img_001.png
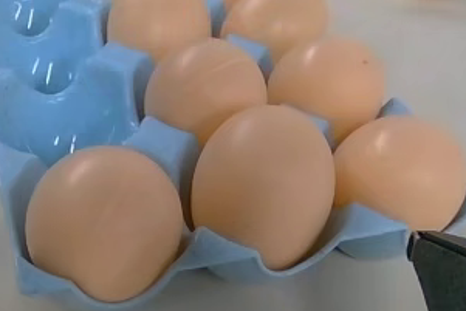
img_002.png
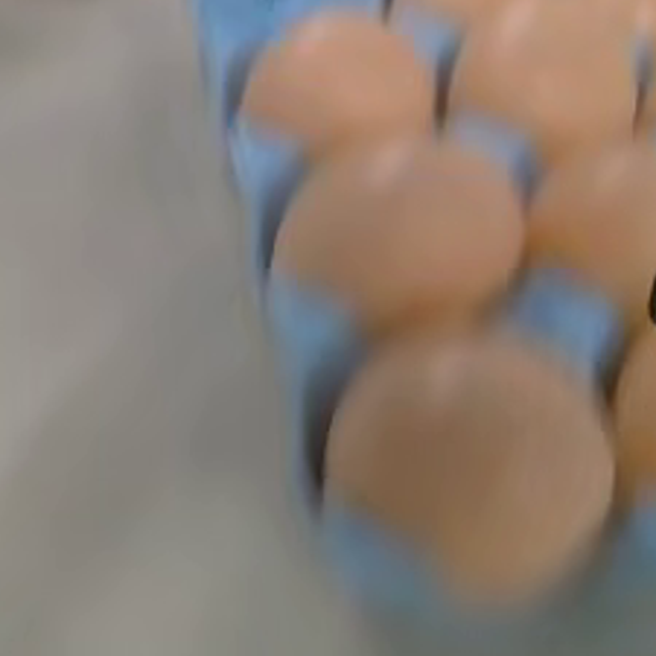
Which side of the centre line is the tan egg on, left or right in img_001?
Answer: left
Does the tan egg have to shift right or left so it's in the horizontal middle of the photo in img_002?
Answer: left
